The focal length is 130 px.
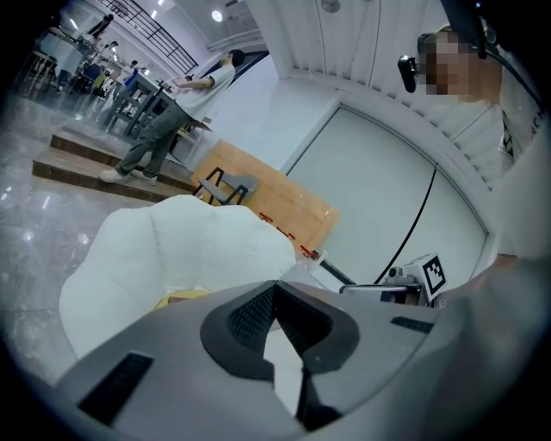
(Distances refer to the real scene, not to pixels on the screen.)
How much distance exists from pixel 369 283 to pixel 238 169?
2134mm

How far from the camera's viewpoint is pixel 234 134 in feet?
5.745

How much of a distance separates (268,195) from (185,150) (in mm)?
1831

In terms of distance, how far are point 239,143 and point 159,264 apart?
1.875m

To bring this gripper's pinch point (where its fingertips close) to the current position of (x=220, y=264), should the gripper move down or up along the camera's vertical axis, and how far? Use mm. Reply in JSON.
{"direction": "down", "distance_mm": 123}

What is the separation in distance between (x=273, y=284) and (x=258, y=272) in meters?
0.435

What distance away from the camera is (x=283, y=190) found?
1393 millimetres

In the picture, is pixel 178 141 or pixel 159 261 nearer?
pixel 159 261

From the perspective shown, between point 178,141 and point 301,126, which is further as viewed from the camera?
point 178,141

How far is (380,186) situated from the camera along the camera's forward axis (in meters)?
1.302

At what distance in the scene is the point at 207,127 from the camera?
159.8cm

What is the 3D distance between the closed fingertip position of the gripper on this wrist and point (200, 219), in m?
0.424

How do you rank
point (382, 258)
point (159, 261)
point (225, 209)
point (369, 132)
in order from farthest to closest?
point (369, 132) → point (382, 258) → point (225, 209) → point (159, 261)

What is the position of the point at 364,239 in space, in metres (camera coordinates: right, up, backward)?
(1.036, -0.243, -1.315)

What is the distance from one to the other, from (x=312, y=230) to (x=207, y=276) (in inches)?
41.54

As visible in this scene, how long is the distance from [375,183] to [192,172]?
8.412 feet

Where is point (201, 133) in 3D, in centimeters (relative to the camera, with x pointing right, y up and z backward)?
(-112.9, 130.7, -163.4)

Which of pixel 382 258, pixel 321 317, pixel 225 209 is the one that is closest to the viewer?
pixel 321 317

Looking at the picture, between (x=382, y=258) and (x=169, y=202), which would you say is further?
(x=382, y=258)

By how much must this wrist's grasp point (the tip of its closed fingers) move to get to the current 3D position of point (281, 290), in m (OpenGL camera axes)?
(-0.003, -0.004, 0.013)

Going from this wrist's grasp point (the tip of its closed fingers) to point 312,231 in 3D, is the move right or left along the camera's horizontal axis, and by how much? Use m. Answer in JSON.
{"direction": "right", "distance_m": 0.370}

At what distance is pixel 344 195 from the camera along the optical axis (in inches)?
56.43

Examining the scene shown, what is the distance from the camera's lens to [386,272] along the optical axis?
1180mm

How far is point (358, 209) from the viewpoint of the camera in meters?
1.369

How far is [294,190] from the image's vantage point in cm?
136.4

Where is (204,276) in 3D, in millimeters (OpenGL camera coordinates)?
(-270, -221, -442)

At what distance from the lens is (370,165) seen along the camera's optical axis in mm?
1355
